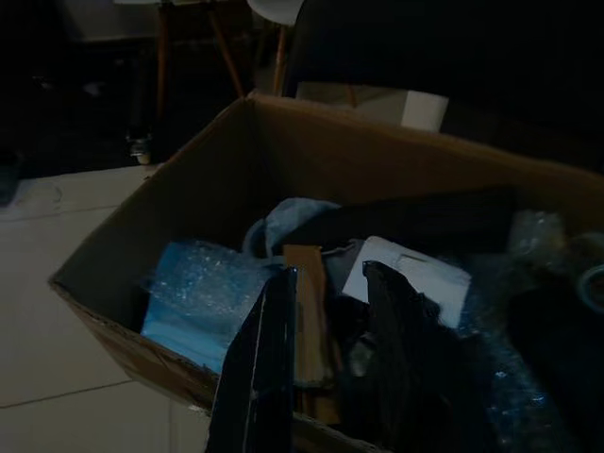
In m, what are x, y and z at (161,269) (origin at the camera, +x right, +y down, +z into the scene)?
(-0.138, 0.045, 0.387)

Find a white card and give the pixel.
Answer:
(406,272)

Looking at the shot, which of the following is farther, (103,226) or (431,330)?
(103,226)

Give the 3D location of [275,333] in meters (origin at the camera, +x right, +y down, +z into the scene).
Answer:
(-0.005, 0.022, 0.079)

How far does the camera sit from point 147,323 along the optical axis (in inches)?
14.03

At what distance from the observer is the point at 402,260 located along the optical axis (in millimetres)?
299

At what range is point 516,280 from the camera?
313mm

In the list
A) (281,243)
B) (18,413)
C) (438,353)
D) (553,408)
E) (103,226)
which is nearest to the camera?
(438,353)

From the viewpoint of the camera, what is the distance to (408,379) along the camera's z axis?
0.230 feet

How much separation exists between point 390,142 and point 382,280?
13.84 inches

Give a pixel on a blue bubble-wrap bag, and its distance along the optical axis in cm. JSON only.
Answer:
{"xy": [193, 297], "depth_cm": 35.8}

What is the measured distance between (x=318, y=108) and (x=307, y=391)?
0.299m

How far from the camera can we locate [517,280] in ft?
1.026

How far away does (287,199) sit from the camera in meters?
0.486

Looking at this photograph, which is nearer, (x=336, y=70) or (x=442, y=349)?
(x=442, y=349)

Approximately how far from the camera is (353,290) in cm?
27.7

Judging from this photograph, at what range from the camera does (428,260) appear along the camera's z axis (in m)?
0.298

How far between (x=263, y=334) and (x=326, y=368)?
0.708 feet

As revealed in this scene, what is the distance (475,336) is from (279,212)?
25.5 centimetres
